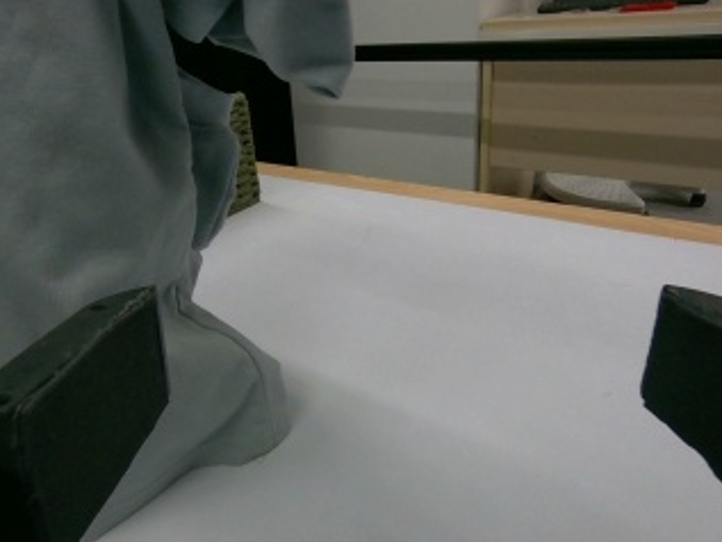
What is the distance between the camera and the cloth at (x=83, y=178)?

156 mm

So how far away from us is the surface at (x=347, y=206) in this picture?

537 mm

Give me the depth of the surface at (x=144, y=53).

159 mm

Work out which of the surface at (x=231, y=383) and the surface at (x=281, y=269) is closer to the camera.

The surface at (x=231, y=383)

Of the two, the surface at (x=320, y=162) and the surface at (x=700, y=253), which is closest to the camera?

The surface at (x=700, y=253)

